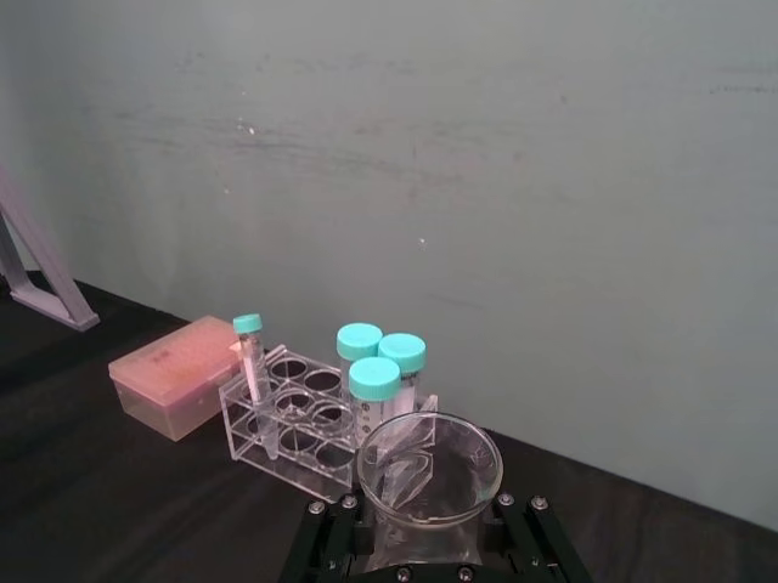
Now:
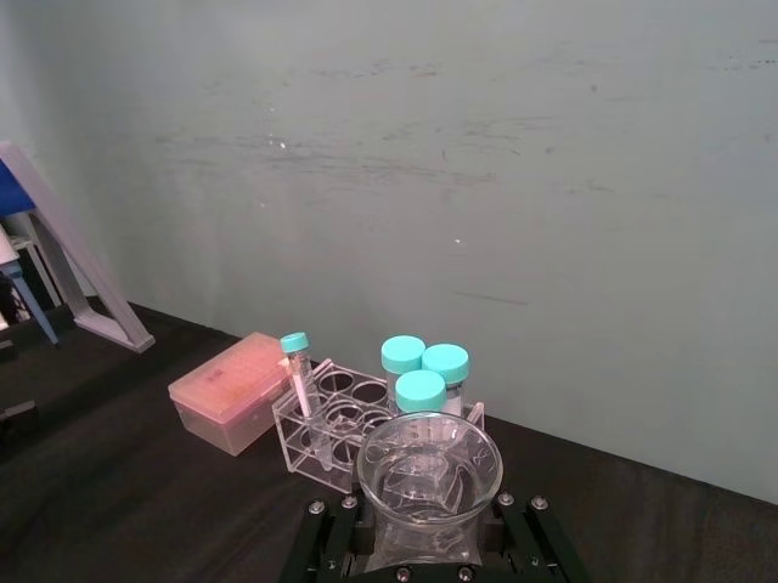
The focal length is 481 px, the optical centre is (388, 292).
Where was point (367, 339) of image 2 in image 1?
[321, 331]
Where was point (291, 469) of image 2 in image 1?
[234, 456]
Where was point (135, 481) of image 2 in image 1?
[63, 463]
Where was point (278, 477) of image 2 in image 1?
[221, 465]
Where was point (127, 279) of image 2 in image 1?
[75, 260]
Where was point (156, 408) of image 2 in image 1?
[93, 389]
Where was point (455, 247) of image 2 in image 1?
[419, 246]
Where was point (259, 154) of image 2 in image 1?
[226, 138]
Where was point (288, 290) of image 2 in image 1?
[247, 281]
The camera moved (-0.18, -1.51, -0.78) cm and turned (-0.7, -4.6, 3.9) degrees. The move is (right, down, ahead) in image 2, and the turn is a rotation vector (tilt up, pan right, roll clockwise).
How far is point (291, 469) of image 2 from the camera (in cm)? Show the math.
Match in image 1: (234, 456)
Lens distortion: small
Corrected for the turn = (234, 456) rotated by (0.7, 4.6, -3.9) degrees = (287, 455)
Shift in y = 455 - 469 = -14 px
Pixels from centre = 455 - 292 = 163 px
Depth = (focal length × move down - pixels from centre × move ahead) / shift = (481 × (-1.51) - 163 × (-0.78)) / (-14) = (-726.31 - (-127.14)) / (-14) = -599.17 / (-14) = 42.8 cm
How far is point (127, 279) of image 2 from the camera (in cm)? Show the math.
Match in image 1: (75, 260)
Lens distortion: small
Corrected for the turn = (75, 260) rotated by (0.7, 4.6, -3.9) degrees = (126, 275)
Shift in y = 275 - 279 = -4 px, too small to triangulate
Depth by eye ≈ 138.1 cm
